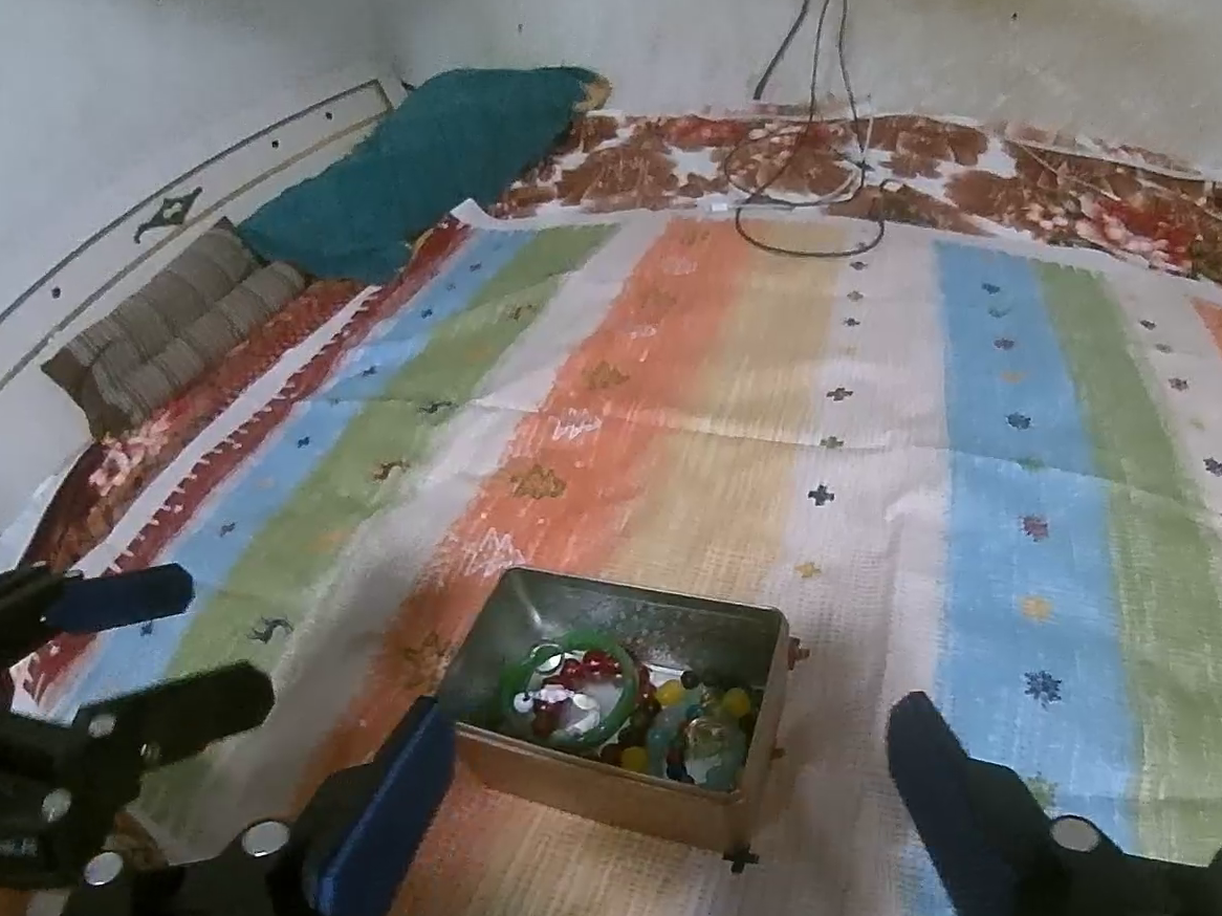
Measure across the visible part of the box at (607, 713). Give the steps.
Physical size ≈ 10.9 cm
Endpoints: (587, 816), (632, 587)
Size in the image = sqrt((632 - 587)^2 + (816 - 587)^2) = 233 px
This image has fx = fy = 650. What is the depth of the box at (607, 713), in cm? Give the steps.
Distance from the camera = focal length * physical size / size in the image = 650 * 10.9 / 233 = 30.4 cm
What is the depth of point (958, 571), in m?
0.36
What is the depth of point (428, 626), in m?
0.36
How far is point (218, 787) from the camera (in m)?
0.29
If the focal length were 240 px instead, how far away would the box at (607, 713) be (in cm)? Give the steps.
Distance from the camera = focal length * physical size / size in the image = 240 * 10.9 / 233 = 11.2 cm
